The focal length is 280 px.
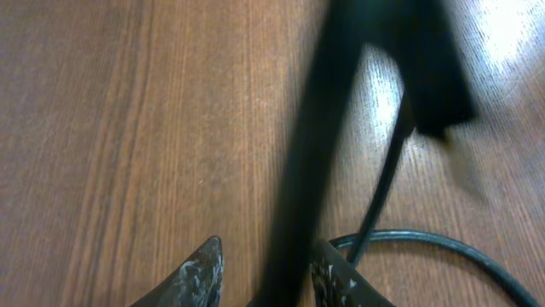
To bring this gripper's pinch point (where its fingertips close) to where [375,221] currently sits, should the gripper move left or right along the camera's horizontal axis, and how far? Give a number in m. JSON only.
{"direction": "right", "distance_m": 0.053}

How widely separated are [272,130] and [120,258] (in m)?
0.112

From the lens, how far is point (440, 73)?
0.166 metres

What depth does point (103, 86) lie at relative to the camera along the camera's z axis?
197mm

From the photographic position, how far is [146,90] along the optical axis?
0.190m

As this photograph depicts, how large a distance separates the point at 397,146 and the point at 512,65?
87 millimetres

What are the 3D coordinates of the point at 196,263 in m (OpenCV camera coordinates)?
(-0.020, 0.029, 0.072)

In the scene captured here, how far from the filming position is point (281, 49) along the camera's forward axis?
18.7cm

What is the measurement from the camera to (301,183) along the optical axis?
6.07 inches

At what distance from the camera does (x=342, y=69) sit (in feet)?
0.577

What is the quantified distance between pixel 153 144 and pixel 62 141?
67 mm

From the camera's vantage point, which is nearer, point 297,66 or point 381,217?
point 381,217

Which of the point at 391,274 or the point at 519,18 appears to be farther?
the point at 519,18

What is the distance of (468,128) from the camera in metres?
0.153

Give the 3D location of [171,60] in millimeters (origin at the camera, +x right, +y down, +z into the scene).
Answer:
(-73, -67, 196)

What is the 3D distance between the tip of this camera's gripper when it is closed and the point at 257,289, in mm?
56

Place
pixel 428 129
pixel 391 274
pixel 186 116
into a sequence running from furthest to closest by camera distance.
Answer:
1. pixel 186 116
2. pixel 428 129
3. pixel 391 274

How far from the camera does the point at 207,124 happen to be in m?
0.175

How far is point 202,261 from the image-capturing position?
0.074 meters

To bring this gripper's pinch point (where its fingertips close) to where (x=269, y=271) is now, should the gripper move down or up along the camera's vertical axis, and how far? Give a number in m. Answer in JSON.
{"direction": "down", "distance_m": 0.026}

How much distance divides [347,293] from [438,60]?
0.162 m

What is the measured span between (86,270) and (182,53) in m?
0.150

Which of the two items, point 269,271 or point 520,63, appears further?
point 520,63

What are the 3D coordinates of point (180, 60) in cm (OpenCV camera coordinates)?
(-6.6, -6.7, 19.5)

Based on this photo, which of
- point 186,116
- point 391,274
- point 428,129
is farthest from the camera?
point 186,116

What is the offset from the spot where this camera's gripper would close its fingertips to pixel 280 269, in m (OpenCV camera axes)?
(0.005, 0.025, 0.045)

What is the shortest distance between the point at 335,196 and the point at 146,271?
0.110 meters
